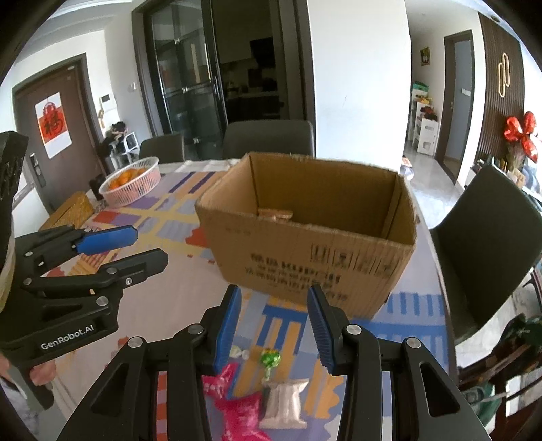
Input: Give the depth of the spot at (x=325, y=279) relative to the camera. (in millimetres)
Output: 208 millimetres
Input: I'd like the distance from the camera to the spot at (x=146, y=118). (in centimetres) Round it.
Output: 149 centimetres
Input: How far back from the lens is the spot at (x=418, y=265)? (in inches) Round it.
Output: 11 inches
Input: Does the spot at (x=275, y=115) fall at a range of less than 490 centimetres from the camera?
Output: yes
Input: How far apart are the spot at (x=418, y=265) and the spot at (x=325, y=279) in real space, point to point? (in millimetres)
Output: 211 millimetres
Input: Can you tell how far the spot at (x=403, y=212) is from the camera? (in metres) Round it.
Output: 0.20 metres
